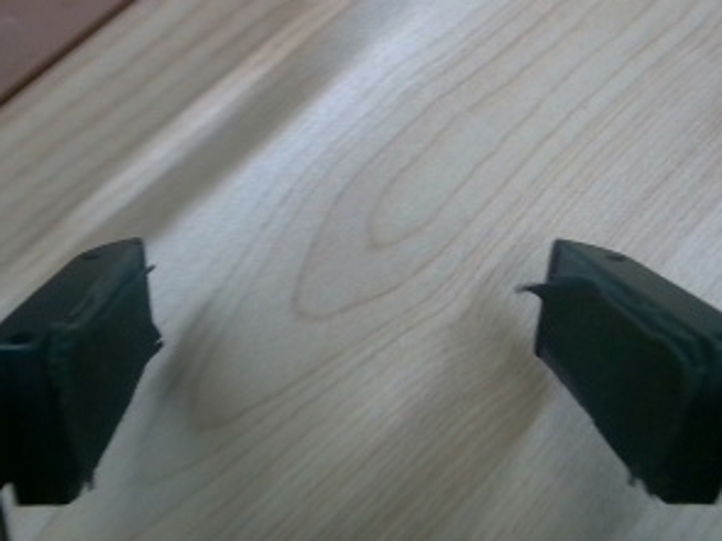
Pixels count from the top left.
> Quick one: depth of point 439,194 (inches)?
Approx. 4.9 inches
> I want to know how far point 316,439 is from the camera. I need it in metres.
Approx. 0.107 metres
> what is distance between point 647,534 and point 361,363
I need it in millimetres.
Approx. 64 millimetres
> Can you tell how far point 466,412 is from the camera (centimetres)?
Approx. 11.1 centimetres
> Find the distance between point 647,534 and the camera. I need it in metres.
Approx. 0.107 metres
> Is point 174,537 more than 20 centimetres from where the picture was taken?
No
